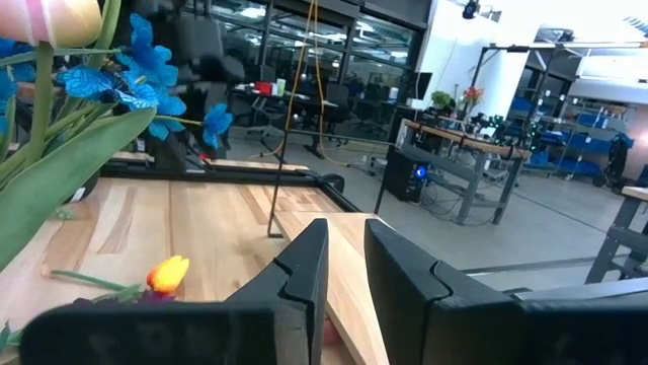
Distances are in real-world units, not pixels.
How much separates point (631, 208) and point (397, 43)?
4011 mm

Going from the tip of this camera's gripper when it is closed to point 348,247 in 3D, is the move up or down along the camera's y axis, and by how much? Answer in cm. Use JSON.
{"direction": "down", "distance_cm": 7.9}

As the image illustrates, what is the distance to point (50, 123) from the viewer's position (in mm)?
136

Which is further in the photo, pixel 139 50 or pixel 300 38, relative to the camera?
pixel 300 38

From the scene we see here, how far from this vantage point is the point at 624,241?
2277 mm

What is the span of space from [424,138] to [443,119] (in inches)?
14.41

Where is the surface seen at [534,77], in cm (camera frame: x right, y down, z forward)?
(284.1, -136.1, 435.2)

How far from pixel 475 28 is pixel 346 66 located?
2.103m

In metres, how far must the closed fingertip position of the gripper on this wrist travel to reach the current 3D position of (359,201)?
3.180

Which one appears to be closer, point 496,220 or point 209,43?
point 209,43

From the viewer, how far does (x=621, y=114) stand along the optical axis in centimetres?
473.2

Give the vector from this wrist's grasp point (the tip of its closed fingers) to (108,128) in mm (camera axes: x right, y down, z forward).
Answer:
(-100, -40, 27)

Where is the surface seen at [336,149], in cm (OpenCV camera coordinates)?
(22.6, -46.3, 512.4)

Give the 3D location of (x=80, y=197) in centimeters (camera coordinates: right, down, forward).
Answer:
(-38.4, 2.8, 51.6)

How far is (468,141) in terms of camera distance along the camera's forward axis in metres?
3.033

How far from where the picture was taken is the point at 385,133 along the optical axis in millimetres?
5362

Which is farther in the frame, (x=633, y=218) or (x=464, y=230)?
(x=464, y=230)

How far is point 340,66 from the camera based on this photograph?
5.152 meters

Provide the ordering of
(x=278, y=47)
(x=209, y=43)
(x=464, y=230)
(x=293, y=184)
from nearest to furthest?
1. (x=209, y=43)
2. (x=293, y=184)
3. (x=464, y=230)
4. (x=278, y=47)

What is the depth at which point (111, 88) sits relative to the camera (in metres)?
0.132

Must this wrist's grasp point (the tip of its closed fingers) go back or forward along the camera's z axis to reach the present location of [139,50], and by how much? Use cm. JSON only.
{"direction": "forward", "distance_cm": 5.4}

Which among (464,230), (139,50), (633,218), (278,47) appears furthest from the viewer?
(278,47)

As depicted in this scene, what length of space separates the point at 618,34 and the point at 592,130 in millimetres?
1508

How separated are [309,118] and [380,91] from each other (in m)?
1.417

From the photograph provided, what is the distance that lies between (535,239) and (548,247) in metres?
0.152

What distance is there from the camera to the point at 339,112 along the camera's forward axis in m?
4.983

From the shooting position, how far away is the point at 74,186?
0.137 m
